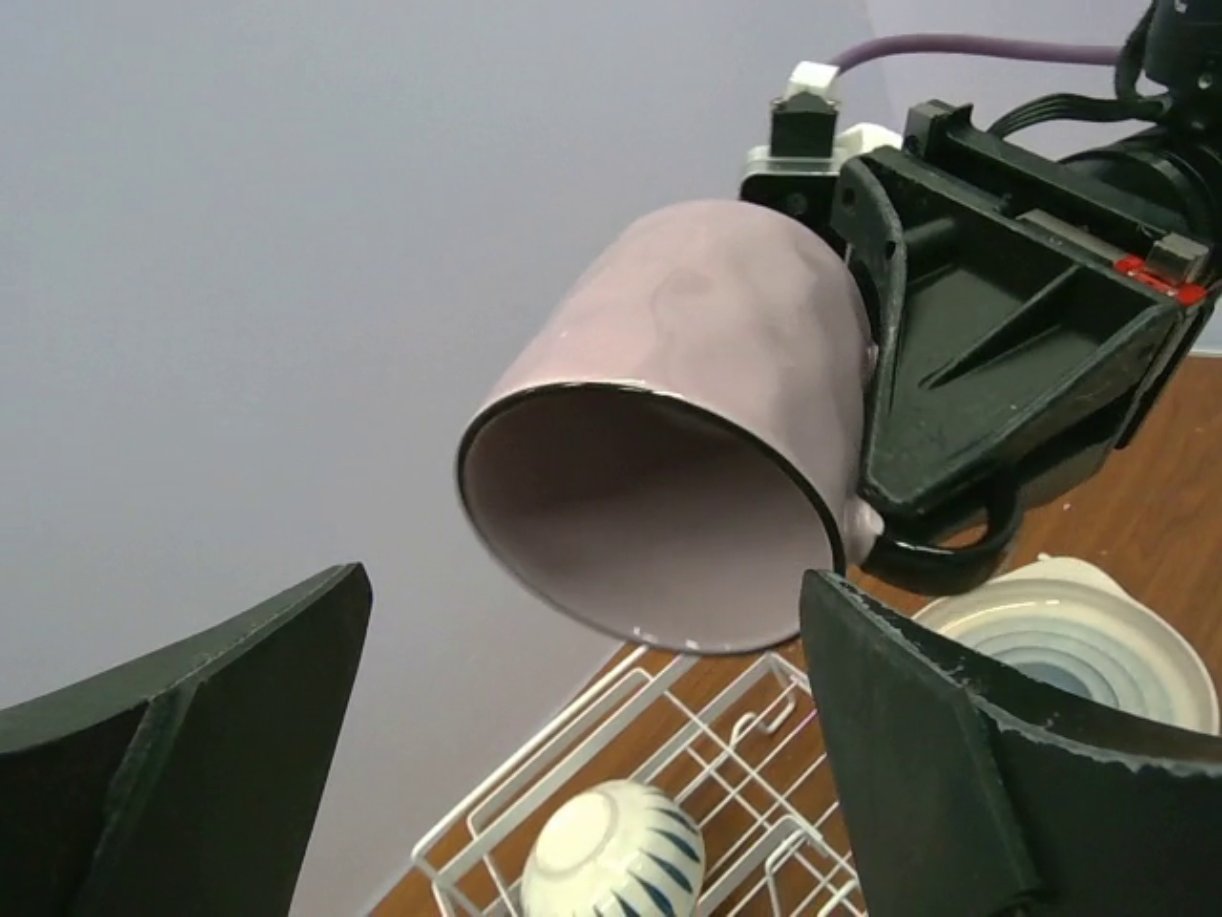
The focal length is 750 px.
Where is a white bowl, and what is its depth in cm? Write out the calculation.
Position in the image: (621, 851)
Endpoints: (533, 849), (703, 849)
Span in pixels = 703 - 533 = 170 px
Actual span ≈ 9.6 cm
Distance = focal length * actual span / span in pixels = 750 * 9.6 / 170 = 42.4 cm
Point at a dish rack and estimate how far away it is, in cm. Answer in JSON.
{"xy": [739, 759], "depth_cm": 52.1}
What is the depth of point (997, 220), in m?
0.192
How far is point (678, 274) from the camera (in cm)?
16.2
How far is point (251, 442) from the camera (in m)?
0.470
